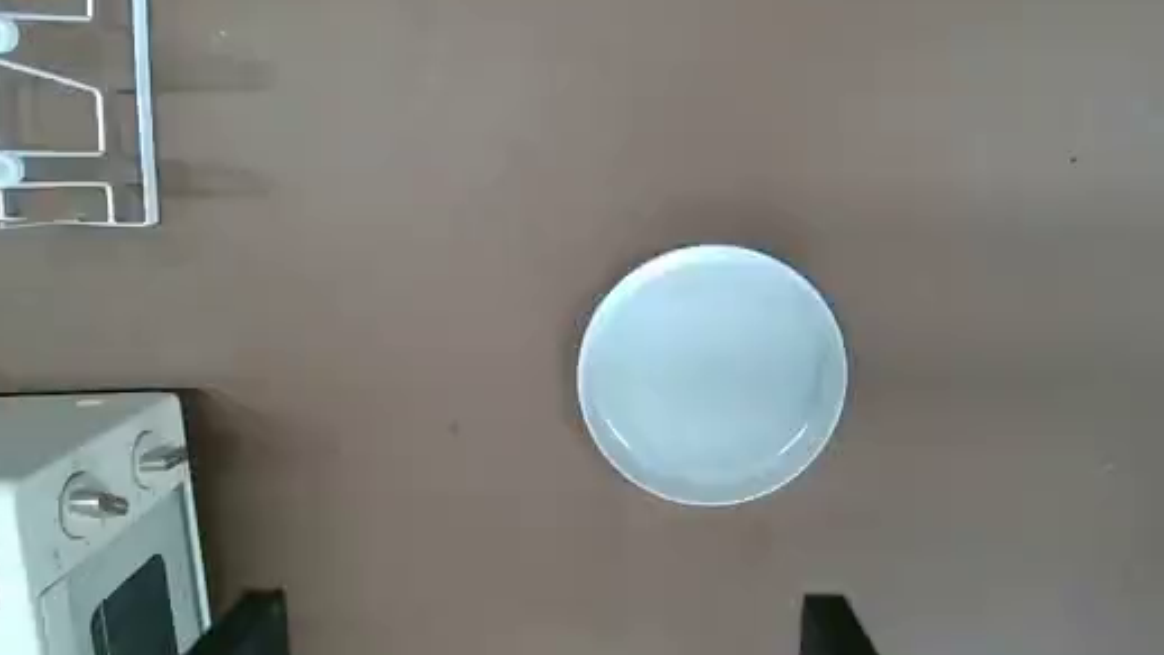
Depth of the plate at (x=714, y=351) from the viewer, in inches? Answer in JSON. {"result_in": 24.1}
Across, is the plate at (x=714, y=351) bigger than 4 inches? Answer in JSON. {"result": true}
